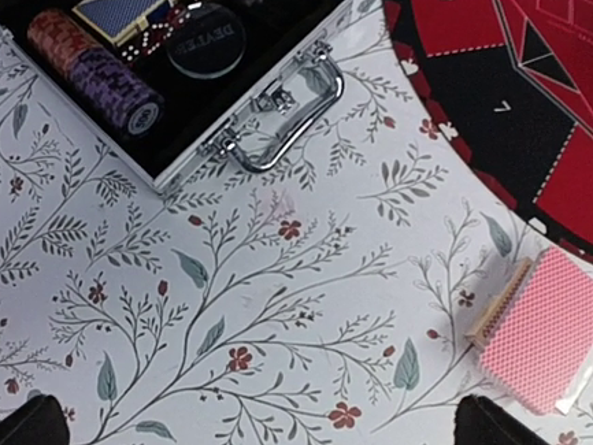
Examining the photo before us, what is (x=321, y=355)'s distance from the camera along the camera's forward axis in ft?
0.943

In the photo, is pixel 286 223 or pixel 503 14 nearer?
pixel 286 223

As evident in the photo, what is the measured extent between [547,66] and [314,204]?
9.28 inches

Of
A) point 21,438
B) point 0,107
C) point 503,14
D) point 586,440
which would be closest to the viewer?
point 21,438

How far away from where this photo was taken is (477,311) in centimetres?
29.5

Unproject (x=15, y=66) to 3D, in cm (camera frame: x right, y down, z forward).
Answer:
(-24.8, -13.7, 34.6)

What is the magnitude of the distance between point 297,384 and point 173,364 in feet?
0.263

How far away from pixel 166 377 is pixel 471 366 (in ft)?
0.650

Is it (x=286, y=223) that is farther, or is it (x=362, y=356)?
(x=286, y=223)

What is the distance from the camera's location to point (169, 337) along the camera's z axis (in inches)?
11.40

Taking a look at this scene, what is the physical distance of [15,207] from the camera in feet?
1.022

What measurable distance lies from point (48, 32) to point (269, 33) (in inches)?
6.81

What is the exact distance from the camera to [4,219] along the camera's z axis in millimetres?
309

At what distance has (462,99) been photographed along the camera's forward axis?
0.333 m

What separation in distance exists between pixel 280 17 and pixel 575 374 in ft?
1.089

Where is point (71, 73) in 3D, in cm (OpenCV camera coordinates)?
(-16.1, -10.7, 29.7)

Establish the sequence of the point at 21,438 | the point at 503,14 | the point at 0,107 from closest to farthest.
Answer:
the point at 21,438 → the point at 0,107 → the point at 503,14

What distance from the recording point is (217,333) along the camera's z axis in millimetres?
291

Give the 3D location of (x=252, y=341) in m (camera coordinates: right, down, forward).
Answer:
(-0.027, 0.076, 0.290)

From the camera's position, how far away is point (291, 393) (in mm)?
281

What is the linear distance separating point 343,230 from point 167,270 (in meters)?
0.119

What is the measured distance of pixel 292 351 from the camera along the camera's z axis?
0.288m

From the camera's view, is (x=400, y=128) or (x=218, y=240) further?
(x=400, y=128)
